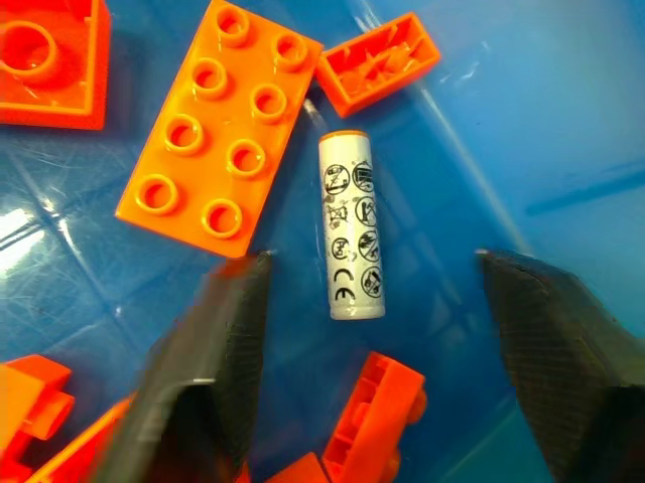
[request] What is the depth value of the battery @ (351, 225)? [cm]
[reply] 10.3
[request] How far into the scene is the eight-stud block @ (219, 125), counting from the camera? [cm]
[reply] 9.3
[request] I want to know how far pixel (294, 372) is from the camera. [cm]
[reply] 10.5
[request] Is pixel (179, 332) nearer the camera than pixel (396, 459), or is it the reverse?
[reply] pixel (179, 332)
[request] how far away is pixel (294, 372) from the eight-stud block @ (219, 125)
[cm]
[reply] 6.5
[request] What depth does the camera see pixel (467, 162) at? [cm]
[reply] 12.2
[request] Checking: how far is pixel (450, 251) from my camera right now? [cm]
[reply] 11.8
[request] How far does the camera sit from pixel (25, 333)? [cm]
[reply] 9.1
